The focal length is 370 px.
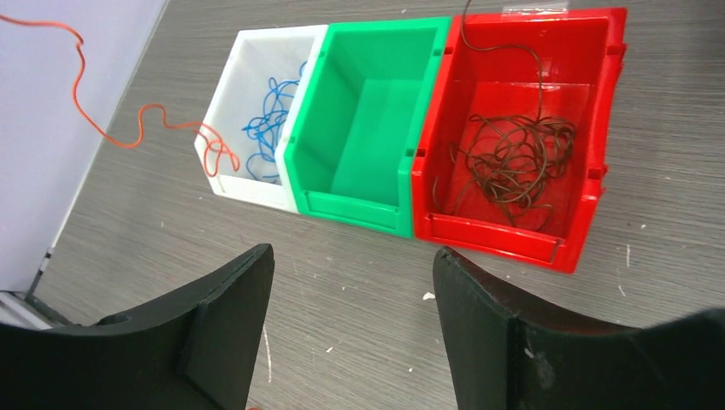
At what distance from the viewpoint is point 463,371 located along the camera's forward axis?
0.358ft

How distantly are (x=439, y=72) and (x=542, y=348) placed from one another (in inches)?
10.38

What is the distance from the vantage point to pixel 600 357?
0.159 ft

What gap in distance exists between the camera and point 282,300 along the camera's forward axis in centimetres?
38.1

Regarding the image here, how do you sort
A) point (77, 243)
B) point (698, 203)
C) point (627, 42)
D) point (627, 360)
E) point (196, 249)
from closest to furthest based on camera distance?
point (627, 360) < point (698, 203) < point (627, 42) < point (196, 249) < point (77, 243)

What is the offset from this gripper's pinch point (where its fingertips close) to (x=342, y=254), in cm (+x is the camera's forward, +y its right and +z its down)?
(21.8, -1.2, 2.7)

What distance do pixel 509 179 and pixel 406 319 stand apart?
0.494ft

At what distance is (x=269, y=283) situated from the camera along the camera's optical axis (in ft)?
0.484

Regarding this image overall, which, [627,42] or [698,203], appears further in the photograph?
[627,42]

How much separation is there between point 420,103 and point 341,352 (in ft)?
0.753

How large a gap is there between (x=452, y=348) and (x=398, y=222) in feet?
0.624

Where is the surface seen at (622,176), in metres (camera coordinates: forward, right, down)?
(0.287, 0.208, -0.026)

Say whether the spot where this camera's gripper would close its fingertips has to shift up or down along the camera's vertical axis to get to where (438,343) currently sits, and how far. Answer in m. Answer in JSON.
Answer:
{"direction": "down", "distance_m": 0.094}

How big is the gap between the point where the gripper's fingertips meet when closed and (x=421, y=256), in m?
0.197

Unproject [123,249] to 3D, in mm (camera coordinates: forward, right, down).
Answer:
(506, -324, 56)

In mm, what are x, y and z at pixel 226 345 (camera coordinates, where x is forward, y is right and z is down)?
(98, -35, 36)

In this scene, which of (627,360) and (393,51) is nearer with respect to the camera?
(627,360)

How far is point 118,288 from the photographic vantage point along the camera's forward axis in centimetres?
48.8

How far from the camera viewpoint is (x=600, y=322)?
0.244 ft

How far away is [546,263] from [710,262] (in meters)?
0.108

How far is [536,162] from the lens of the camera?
30.5 centimetres

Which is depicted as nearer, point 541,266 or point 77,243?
point 541,266

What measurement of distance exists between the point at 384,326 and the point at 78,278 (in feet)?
1.556

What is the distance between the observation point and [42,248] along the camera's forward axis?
640mm

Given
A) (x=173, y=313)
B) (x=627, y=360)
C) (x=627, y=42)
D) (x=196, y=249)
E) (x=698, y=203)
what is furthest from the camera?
(x=196, y=249)

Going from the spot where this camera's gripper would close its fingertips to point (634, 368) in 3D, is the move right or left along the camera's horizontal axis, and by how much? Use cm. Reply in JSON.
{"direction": "right", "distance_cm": 3.8}

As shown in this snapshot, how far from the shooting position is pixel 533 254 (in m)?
0.265
